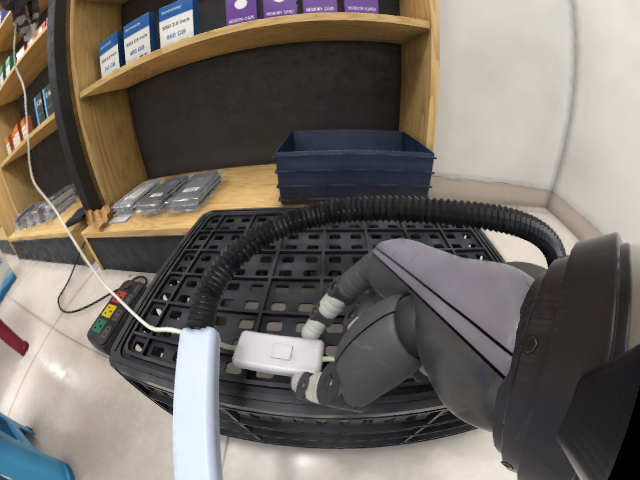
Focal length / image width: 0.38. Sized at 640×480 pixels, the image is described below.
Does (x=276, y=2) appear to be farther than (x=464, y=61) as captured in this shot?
No

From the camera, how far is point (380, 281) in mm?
101

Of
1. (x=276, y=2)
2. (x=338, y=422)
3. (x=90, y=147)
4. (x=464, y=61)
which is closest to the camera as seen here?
(x=338, y=422)

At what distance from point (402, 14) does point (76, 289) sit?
120.5cm

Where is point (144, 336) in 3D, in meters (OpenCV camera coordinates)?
(-0.171, 0.094, 0.182)

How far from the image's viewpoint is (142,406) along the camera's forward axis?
0.848 ft

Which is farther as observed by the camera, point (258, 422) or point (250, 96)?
point (250, 96)

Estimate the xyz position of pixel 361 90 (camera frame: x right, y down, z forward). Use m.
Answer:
(0.114, -0.411, 0.578)

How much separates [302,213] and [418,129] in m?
0.448

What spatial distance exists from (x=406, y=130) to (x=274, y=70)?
0.395m

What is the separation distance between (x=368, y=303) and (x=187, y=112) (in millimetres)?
778

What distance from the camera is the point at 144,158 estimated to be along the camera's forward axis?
0.695 meters

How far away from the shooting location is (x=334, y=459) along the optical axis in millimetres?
224

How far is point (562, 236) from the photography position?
57.8 centimetres

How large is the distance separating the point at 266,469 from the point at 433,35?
751 millimetres

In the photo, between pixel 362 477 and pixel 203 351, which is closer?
pixel 203 351

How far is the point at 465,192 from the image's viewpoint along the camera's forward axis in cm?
75.7

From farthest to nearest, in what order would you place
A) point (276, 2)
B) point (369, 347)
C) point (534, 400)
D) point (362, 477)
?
point (276, 2)
point (362, 477)
point (369, 347)
point (534, 400)

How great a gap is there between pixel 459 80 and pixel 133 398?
43.17 inches

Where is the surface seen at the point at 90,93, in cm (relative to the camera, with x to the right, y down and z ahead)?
(-63.6, -40.6, 36.9)

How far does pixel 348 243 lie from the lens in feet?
0.991

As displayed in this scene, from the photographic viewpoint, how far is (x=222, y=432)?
0.774ft

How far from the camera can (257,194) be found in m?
0.534
